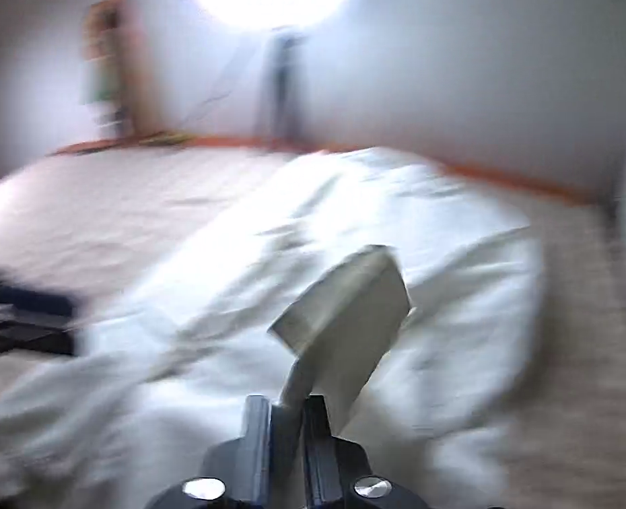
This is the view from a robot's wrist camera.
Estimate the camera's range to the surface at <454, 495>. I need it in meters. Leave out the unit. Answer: 0.199
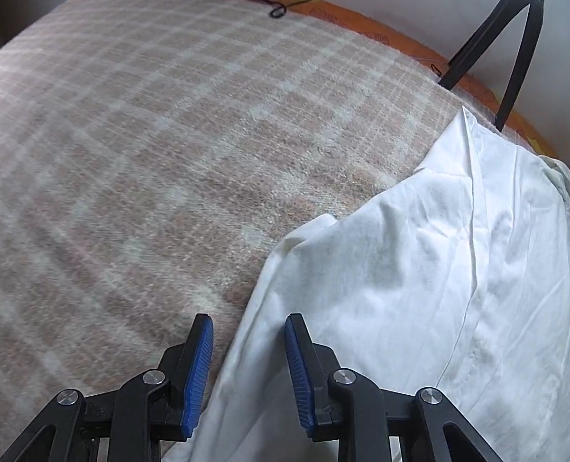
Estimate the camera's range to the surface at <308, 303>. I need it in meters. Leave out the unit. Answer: 0.120
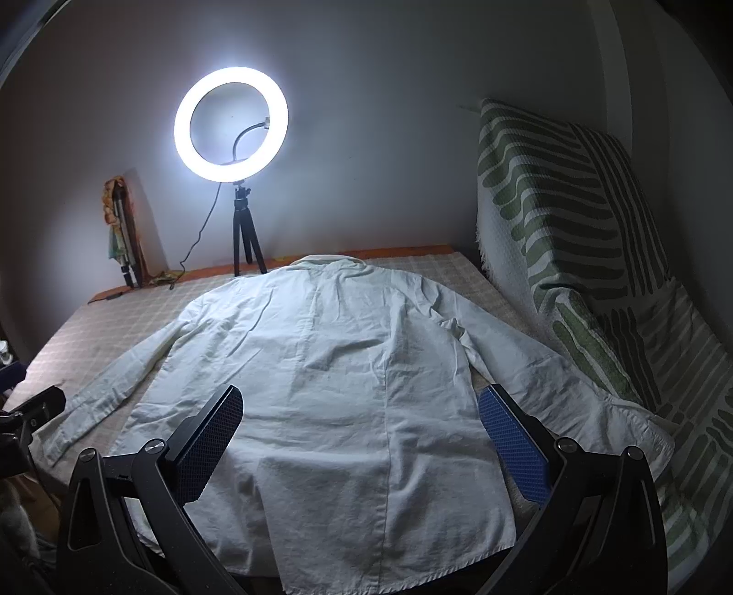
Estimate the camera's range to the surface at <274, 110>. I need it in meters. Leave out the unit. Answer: 0.438
